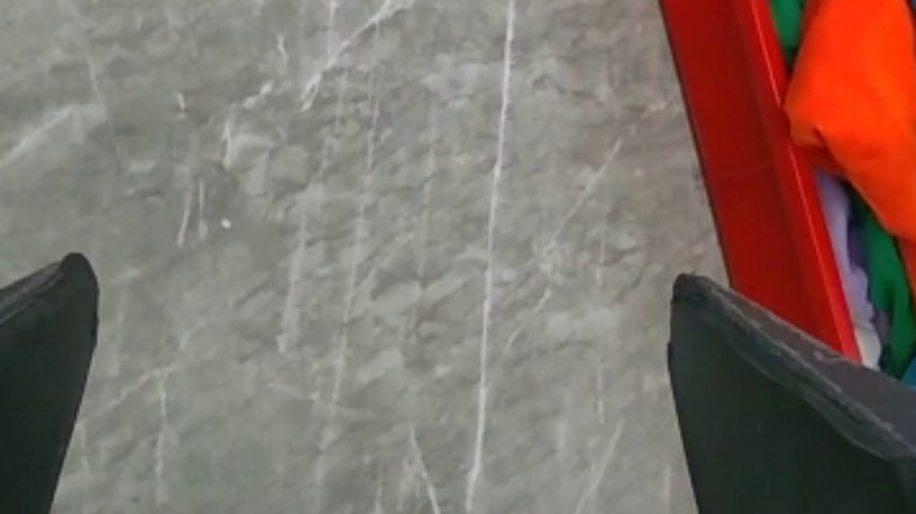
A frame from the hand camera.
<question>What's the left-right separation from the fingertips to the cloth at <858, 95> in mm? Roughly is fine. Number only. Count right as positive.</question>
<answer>+225</answer>
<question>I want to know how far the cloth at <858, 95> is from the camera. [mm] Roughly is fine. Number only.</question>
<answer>505</answer>
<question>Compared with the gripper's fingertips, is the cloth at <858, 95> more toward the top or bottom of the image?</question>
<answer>top</answer>
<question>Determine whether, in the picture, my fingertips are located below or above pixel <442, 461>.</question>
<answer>above</answer>
